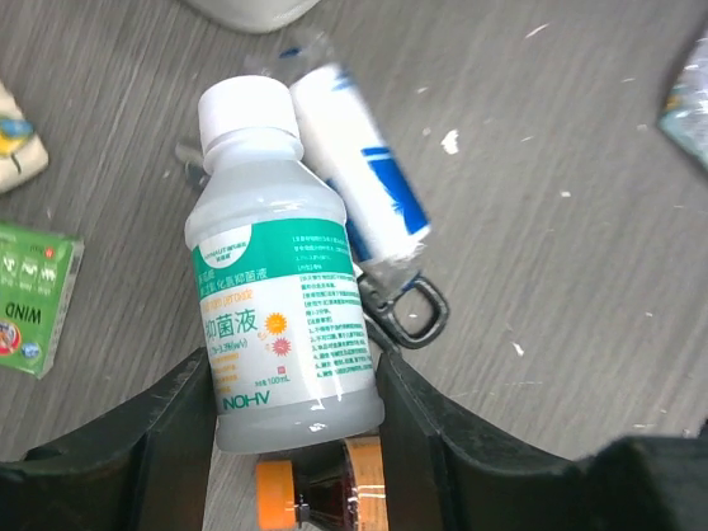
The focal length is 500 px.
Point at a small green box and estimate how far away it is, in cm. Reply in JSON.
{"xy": [27, 273], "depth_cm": 20.1}
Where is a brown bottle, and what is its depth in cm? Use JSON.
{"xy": [336, 496], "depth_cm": 20.6}
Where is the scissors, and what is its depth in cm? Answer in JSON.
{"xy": [385, 328], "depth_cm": 23.5}
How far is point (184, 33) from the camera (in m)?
0.214
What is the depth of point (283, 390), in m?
0.115
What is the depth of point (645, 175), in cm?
24.3
